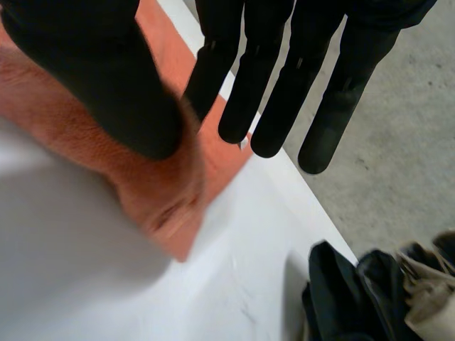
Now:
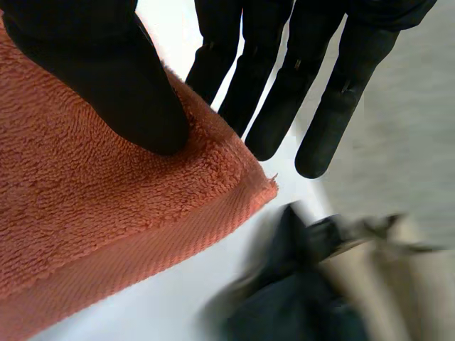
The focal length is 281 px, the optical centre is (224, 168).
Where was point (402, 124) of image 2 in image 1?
[399, 130]
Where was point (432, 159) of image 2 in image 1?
[439, 160]
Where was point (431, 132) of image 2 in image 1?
[432, 132]
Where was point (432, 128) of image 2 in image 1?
[431, 128]
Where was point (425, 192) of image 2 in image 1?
[441, 196]
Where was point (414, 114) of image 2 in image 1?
[409, 117]
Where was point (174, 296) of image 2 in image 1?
out of view
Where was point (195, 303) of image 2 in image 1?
out of view
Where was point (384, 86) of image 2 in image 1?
[372, 94]
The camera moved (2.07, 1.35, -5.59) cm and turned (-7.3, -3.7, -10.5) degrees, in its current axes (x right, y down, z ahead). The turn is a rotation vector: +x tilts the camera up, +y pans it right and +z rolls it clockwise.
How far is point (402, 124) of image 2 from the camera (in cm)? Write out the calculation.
Same point in image 1: (399, 130)
Lens distortion: small
Corrected for the turn = (399, 130) rotated by (7.3, 3.7, 10.5) degrees = (437, 127)
Disparity in x = 437 - 402 = 35 px
Pixels from centre = 437 - 224 = 213 px
Depth = (focal length * move right - pixels from centre * move ahead) / disparity = (281 * 2.07 - 213 * (-5.59)) / 35 = (581.67 - (-1190.67)) / 35 = 1772.34 / 35 = 50.6 cm
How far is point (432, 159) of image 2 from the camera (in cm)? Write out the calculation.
Same point in image 1: (439, 160)
Lens distortion: small
Corrected for the turn = (439, 160) rotated by (7.3, 3.7, 10.5) degrees = (471, 166)
Disparity in x = 471 - 432 = 39 px
Pixels from centre = 471 - 224 = 247 px
Depth = (focal length * move right - pixels from centre * move ahead) / disparity = (281 * 2.07 - 247 * (-5.59)) / 39 = (581.67 - (-1380.73)) / 39 = 1962.4 / 39 = 50.3 cm
